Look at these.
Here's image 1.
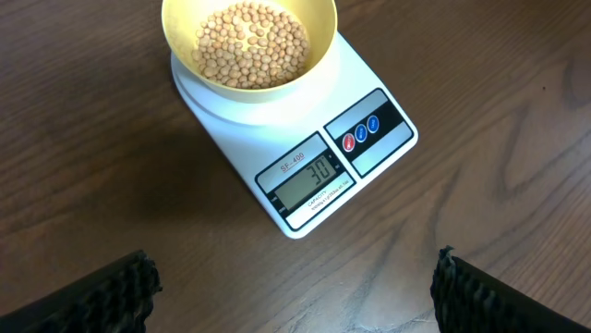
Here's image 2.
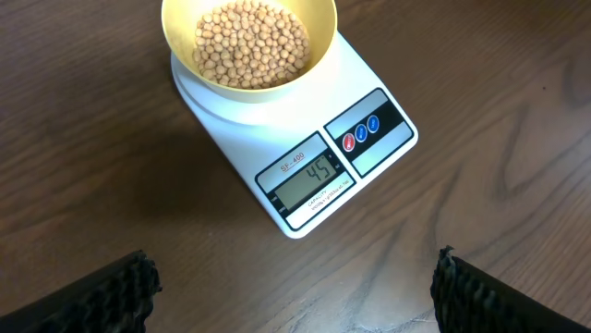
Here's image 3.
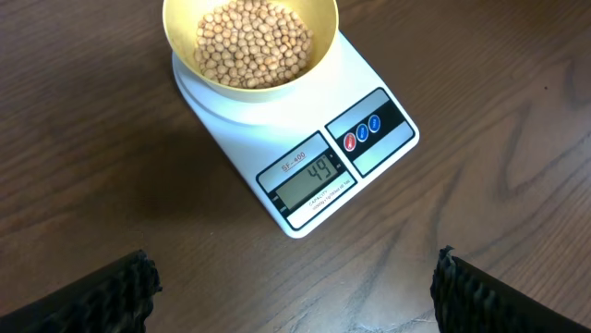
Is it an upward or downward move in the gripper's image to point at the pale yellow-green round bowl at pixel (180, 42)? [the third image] up
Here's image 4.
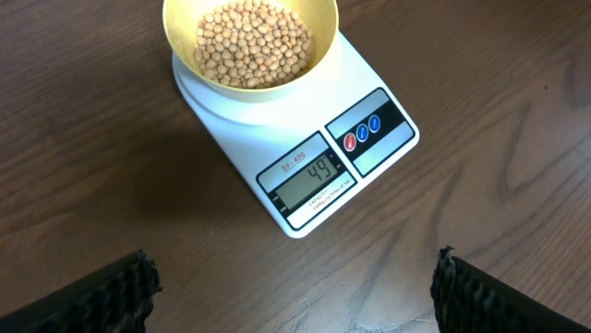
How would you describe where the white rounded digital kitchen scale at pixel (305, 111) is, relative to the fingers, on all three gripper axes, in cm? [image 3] right 0.6; up 0.4; forward 17.5
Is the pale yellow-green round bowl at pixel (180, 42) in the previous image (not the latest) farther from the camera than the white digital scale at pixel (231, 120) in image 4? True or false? False
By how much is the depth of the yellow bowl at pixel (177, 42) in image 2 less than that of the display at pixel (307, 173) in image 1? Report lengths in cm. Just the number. 4.4
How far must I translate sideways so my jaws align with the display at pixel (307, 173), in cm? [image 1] right 0.8
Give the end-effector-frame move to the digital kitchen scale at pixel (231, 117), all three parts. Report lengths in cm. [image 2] left 5.1; up 0.5; forward 15.3
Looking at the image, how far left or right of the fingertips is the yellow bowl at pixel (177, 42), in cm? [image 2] left 8.1
